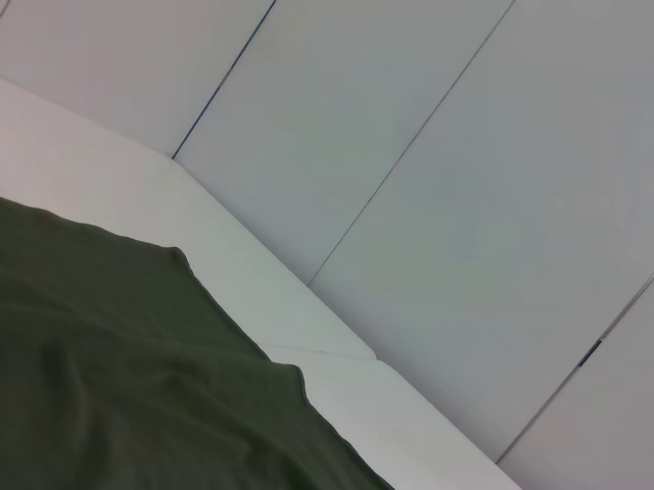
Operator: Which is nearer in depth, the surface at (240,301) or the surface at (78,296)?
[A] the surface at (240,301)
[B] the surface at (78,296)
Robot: [B]
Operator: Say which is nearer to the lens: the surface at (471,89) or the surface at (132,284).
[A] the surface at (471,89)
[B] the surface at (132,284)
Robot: [B]
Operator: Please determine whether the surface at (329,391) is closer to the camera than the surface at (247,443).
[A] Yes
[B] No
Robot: [B]
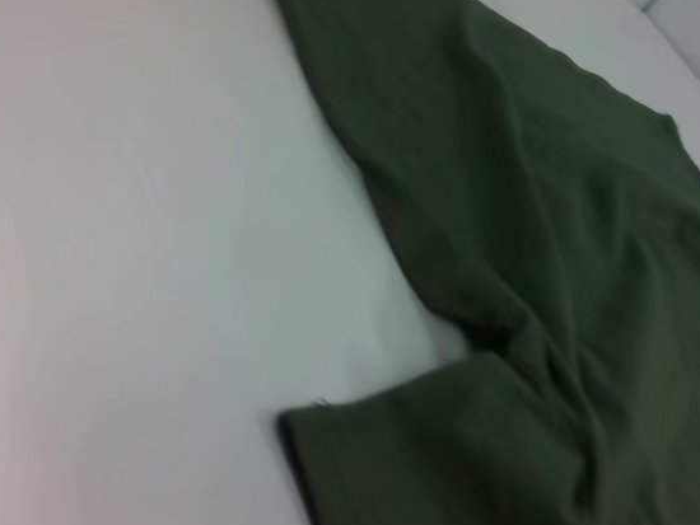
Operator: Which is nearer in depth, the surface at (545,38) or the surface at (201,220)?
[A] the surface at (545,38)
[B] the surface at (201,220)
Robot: [B]
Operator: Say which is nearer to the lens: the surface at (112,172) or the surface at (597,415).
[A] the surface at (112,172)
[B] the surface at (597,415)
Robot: [A]
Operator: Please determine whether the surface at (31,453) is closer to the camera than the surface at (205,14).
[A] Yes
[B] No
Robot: [A]
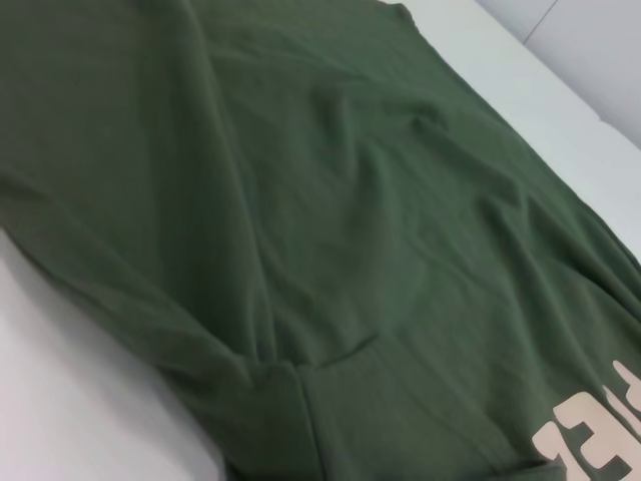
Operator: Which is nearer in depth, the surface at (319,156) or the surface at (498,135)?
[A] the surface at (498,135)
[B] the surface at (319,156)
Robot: [B]
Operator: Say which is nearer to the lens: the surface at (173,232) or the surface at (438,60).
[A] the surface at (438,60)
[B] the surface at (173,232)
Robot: [B]
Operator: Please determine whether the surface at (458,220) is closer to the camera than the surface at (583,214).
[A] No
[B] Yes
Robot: [B]
